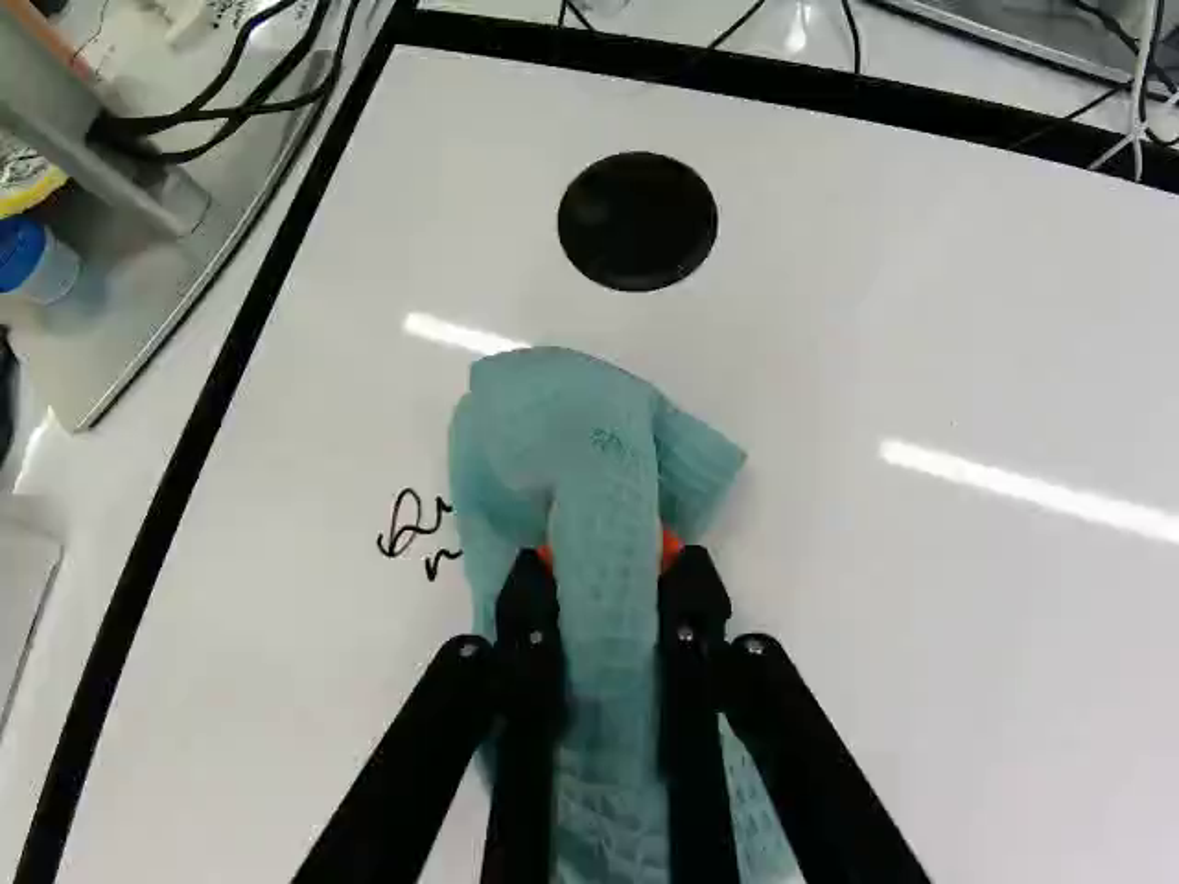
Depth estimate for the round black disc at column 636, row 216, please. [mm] The range from the camera to the round black disc at column 636, row 216 is 248 mm.
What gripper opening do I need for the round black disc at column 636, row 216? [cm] The width of the round black disc at column 636, row 216 is 8.9 cm.
